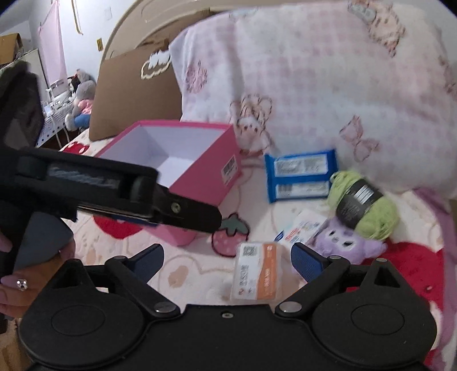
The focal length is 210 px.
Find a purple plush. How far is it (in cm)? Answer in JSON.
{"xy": [337, 240], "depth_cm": 24.0}
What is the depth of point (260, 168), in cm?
42.5
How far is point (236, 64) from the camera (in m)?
0.381
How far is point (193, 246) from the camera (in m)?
0.329
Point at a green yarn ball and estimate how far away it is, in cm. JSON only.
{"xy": [378, 223], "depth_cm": 21.8}
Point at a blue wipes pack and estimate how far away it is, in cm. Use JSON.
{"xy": [303, 175], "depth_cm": 33.9}
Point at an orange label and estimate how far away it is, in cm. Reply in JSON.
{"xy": [267, 278], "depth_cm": 23.7}
